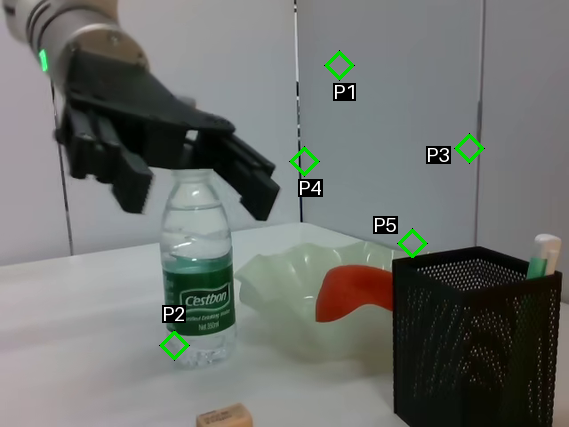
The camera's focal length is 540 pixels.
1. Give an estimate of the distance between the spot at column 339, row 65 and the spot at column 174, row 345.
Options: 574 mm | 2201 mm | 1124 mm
574 mm
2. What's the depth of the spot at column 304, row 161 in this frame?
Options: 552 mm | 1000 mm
1000 mm
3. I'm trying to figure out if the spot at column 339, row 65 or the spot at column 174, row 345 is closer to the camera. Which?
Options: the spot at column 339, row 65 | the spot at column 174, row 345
the spot at column 174, row 345
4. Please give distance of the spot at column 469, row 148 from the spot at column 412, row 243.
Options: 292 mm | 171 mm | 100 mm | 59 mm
171 mm
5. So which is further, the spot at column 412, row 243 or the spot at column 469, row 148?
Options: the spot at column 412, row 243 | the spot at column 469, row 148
the spot at column 412, row 243
